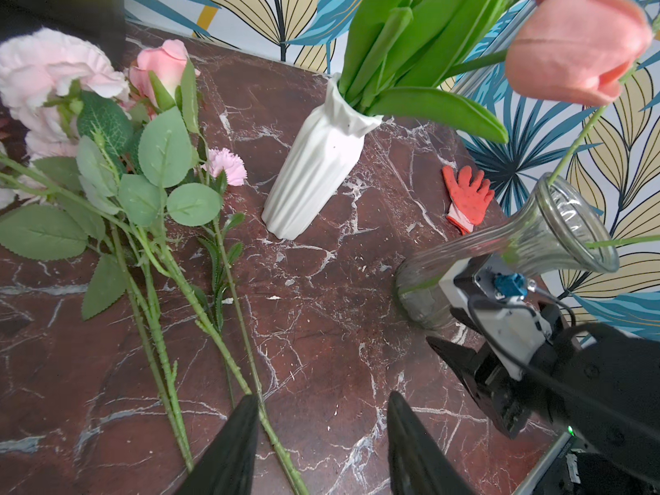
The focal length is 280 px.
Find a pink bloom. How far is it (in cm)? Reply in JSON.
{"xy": [579, 42], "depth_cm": 10.4}
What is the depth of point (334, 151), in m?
0.238
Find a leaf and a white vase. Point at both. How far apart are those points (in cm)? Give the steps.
Leaf: at (37, 231), depth ≈ 23.4 cm
White vase: at (326, 150), depth ≈ 23.8 cm
Offset in the image plane ≈ 25.3 cm
Depth offset = 23.8 − 23.4 = 0.4 cm
Straight-line distance = √(offset in the image plane² + depth offset²) = √(25.3² + 0.4²) = 25.3 cm
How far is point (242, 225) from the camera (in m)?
0.337
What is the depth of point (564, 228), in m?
0.223
